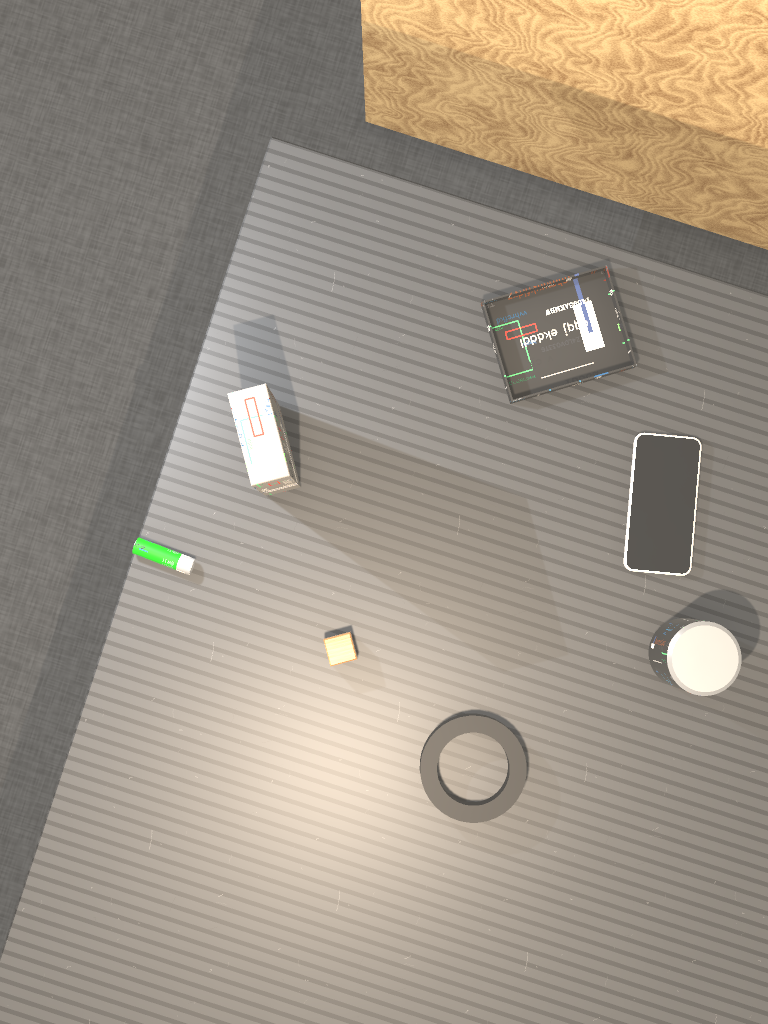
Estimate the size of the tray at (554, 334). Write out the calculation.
True span: about 14.1 cm
Edge pixels: (495, 352), (621, 316)
Span in pixels = sqrt((621 - 495)^2 + (352 - 316)^2) = 131 px
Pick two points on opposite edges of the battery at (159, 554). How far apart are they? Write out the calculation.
True span: about 6.8 cm
Edge pixels: (134, 544), (193, 567)
Span in pixels = sqrt((193 - 134)^2 + (567 - 544)^2) = 63 px
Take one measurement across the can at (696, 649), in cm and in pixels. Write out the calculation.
True span: about 7.1 cm
Edge pixels: (688, 691), (702, 620)
Span in pixels = sqrt((702 - 688)^2 + (691 - 620)^2) = 72 px
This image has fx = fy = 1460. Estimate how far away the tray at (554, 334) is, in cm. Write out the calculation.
Depth = focal length * true span / span in pixels = 1460 * 14.1 / 131 = 157.1 cm
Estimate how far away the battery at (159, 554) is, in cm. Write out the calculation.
Depth = focal length * true span / span in pixels = 1460 * 6.8 / 63 = 157.6 cm
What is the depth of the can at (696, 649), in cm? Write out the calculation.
Depth = focal length * true span / span in pixels = 1460 * 7.1 / 72 = 144.0 cm
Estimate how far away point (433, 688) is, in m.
1.553
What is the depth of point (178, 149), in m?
2.531
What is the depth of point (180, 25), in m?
2.540
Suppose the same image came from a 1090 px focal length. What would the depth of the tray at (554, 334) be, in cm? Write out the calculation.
Depth = focal length * true span / span in pixels = 1090 * 14.1 / 131 = 117.3 cm
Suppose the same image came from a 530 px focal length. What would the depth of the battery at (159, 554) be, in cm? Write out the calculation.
Depth = focal length * true span / span in pixels = 530 * 6.8 / 63 = 57.2 cm
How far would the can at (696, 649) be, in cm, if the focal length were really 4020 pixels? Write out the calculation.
Depth = focal length * true span / span in pixels = 4020 * 7.1 / 72 = 396.4 cm
